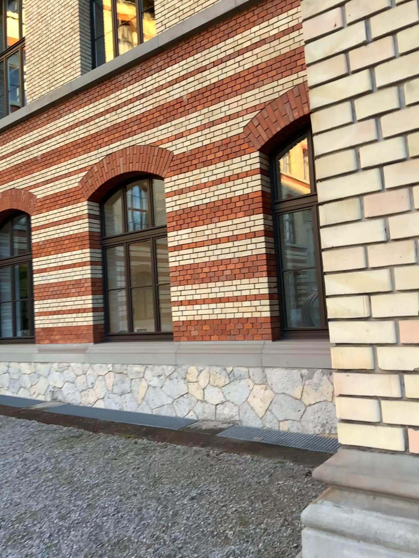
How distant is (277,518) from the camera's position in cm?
319

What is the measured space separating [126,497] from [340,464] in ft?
9.57

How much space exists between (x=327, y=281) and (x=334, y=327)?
0.13 m

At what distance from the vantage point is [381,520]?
1158mm

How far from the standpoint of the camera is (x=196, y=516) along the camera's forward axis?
10.8 feet

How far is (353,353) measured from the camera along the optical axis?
4.20ft

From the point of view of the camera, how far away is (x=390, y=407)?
1.23 meters

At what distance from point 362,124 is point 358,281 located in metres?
0.44

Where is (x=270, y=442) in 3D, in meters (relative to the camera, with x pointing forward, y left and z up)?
(4.44, -0.60, -1.63)

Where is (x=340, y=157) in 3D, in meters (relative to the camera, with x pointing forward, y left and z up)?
(1.33, -0.38, 0.33)

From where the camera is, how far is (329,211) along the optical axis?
135cm

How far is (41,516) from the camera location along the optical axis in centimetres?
343

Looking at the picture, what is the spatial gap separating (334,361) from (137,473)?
342 centimetres

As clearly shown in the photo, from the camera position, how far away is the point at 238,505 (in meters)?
3.43

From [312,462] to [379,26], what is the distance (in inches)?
148

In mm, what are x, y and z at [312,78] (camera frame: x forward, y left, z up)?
(1397, -313, 588)

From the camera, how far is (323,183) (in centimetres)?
137

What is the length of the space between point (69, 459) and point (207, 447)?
54.6 inches
